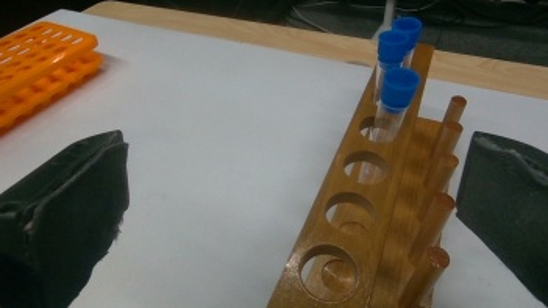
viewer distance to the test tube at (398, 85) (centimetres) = 15.9
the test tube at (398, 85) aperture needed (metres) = 0.013
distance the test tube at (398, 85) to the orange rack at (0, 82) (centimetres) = 39.6
